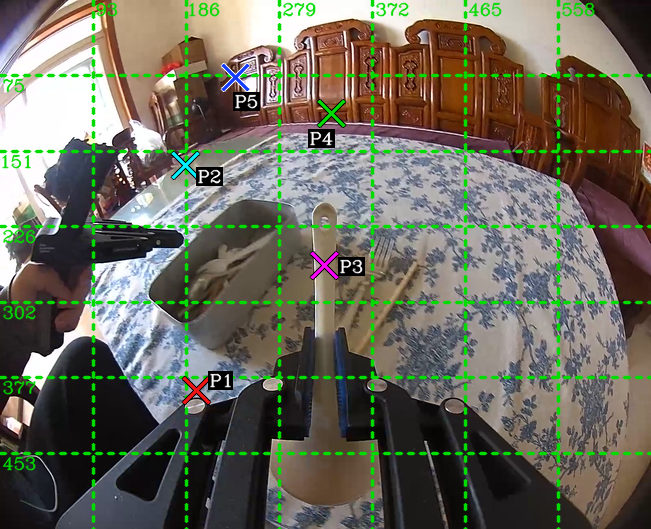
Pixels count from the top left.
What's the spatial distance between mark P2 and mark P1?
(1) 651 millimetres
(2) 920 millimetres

2

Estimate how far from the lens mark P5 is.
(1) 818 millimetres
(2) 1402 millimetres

2

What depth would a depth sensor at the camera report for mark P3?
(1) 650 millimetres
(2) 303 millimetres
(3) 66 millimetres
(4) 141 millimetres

4

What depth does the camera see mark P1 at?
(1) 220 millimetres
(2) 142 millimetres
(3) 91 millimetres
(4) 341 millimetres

1

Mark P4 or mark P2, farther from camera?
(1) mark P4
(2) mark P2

1

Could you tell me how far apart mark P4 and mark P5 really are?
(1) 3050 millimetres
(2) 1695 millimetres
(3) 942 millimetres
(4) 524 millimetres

3

